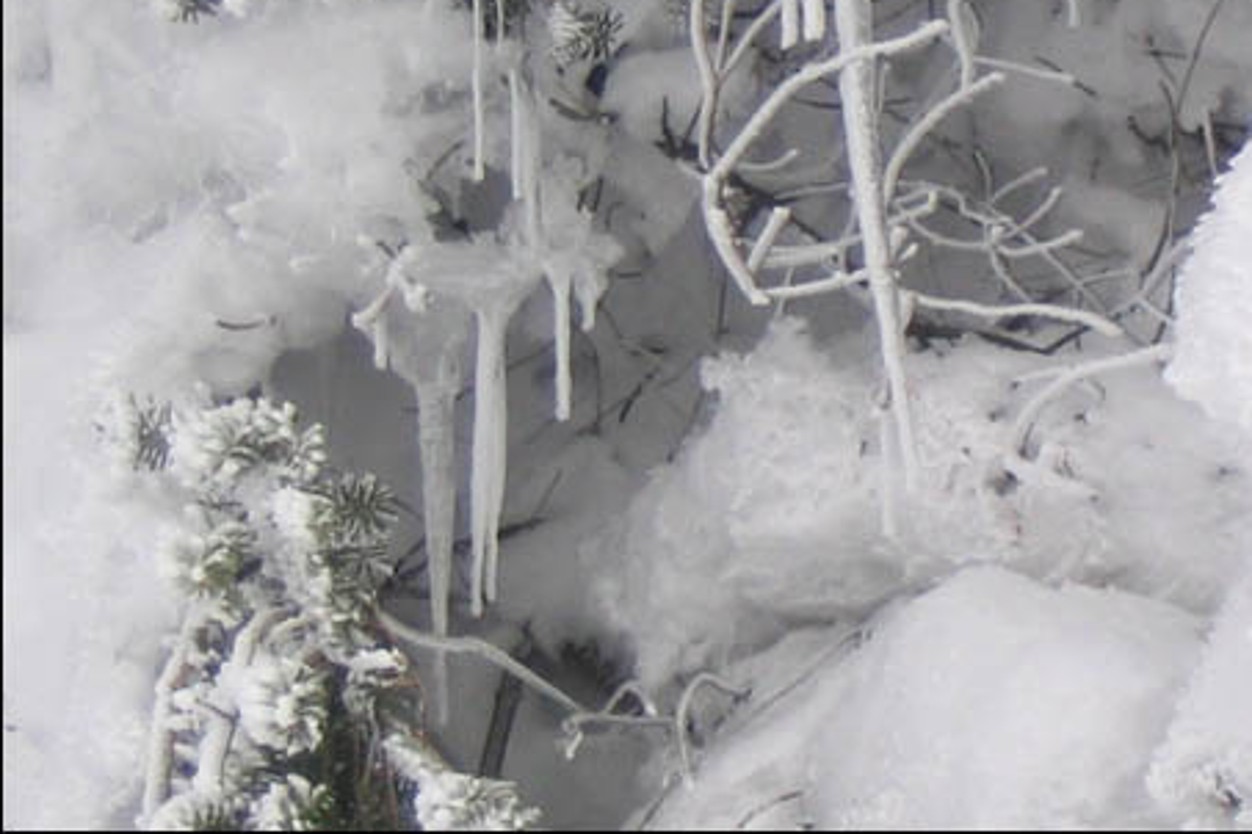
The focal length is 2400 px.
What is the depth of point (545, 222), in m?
1.809
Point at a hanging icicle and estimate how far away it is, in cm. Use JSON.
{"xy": [863, 70], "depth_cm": 157.1}
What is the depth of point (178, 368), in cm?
174.2
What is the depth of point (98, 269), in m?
1.791
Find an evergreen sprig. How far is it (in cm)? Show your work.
Pixel: (291, 650)
Edges: (230, 407), (341, 827)
Apparent size = sqrt((341 - 230)^2 + (827 - 407)^2) = 434 px
Actual size ≈ 28.9 cm
Depth = focal length * actual size / apparent size = 2400 * 28.9 / 434 = 159.8 cm
